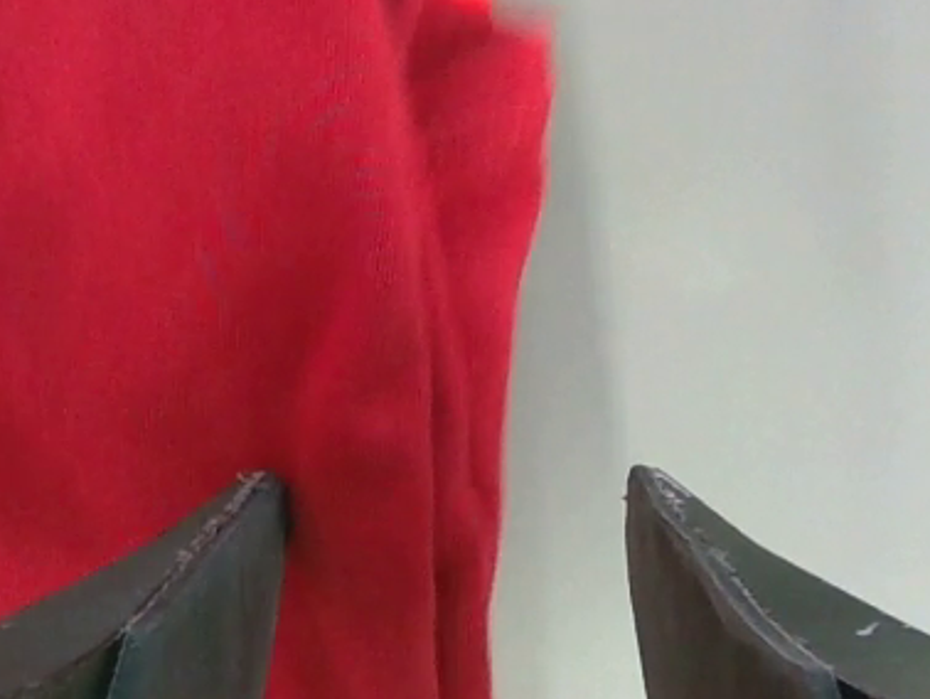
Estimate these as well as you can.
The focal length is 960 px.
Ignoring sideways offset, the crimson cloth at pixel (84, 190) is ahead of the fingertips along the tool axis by 3 cm.
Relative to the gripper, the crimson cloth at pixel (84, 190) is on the left.
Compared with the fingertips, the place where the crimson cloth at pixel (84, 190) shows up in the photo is higher.
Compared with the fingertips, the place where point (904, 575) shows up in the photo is lower.
